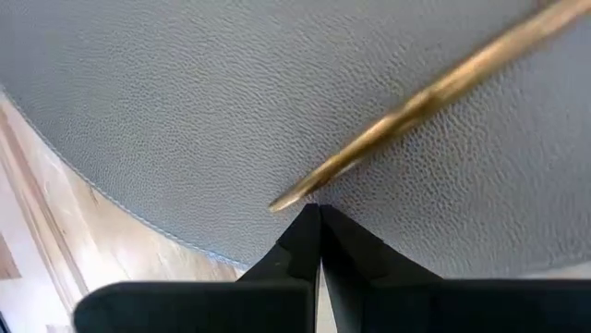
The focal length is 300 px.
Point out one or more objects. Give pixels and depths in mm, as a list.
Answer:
- slim gold utensil [434,92]: 89 mm

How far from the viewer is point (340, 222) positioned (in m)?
0.087

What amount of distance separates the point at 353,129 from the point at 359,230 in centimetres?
3.5

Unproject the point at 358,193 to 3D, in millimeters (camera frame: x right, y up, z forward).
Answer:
(23, -9, 104)

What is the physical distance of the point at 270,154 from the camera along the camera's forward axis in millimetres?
110

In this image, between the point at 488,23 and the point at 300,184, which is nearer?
the point at 488,23

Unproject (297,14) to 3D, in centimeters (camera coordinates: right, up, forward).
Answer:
(0.1, 4.9, 9.5)

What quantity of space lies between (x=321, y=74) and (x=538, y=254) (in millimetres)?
90

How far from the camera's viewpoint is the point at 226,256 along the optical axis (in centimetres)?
13.2

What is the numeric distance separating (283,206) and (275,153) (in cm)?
2.1

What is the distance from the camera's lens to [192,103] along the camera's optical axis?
0.114 metres

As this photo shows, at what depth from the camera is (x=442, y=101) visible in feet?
0.291

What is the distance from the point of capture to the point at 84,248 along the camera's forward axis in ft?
0.573

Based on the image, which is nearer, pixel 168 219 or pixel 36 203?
pixel 168 219

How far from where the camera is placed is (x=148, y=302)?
34 millimetres

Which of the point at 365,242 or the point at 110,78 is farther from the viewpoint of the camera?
the point at 110,78

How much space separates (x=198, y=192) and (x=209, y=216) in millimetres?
11

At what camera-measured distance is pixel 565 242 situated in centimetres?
9.0
